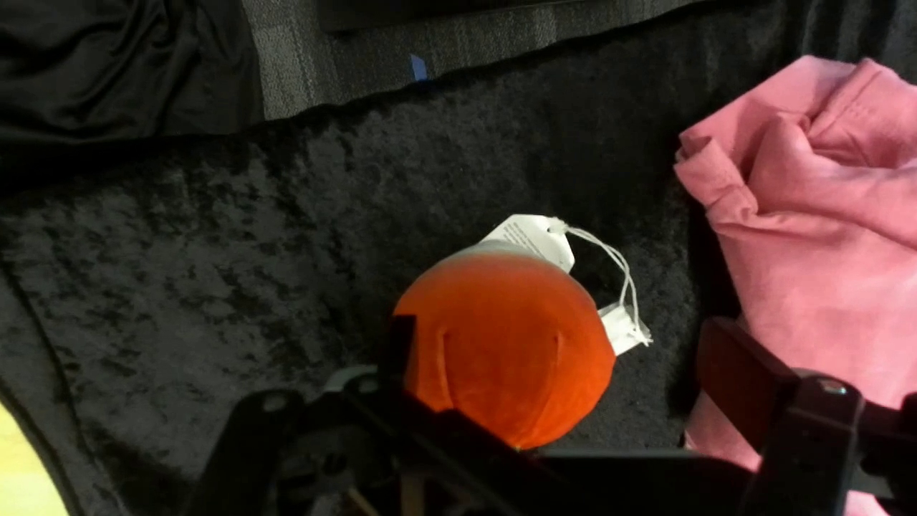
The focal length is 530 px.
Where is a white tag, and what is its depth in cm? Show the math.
Pixel: (524, 228)
Opposite edges: (501, 223), (571, 249)
Size in pixels = √((571 − 501)² + (249 − 223)²) = 75 px
Real size ≈ 3.2 cm
Depth = focal length × real size / size in pixels = 530 × 3.2 / 75 = 22.6 cm
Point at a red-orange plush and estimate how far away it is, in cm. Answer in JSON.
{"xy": [511, 362], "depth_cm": 16.9}
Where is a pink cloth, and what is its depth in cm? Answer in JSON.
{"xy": [797, 167], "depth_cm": 18.4}
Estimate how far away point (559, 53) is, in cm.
21.1
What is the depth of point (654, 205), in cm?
22.8
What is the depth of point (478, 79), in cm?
20.9
